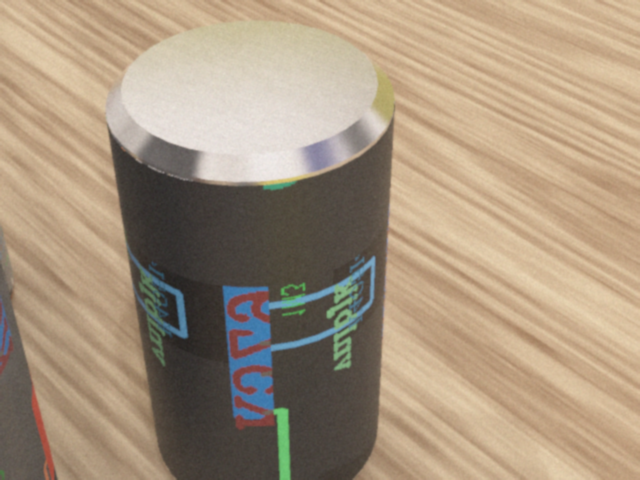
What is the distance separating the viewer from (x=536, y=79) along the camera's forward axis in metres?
0.469

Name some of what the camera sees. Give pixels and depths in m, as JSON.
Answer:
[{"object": "can", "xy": [257, 246], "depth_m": 0.222}]

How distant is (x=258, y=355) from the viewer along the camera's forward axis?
0.799ft

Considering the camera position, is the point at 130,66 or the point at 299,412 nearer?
the point at 130,66

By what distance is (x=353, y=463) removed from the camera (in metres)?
0.287

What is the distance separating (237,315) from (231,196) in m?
0.034

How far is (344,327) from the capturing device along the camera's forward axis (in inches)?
9.80

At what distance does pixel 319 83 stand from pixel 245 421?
87 millimetres

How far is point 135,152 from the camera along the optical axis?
21.9 centimetres

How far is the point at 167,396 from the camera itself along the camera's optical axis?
0.268m

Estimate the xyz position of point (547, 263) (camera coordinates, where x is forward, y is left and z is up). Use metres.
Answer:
(0.371, -0.082, -0.008)

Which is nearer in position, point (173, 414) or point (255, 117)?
point (255, 117)

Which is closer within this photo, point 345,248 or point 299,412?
point 345,248

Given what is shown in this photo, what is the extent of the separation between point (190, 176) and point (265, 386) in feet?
0.207

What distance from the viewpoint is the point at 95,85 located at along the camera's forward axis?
18.34 inches

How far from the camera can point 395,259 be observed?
373 millimetres

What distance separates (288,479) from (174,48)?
0.382 feet

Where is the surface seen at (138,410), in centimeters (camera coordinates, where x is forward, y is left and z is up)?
(31.8, 5.6, -5.3)
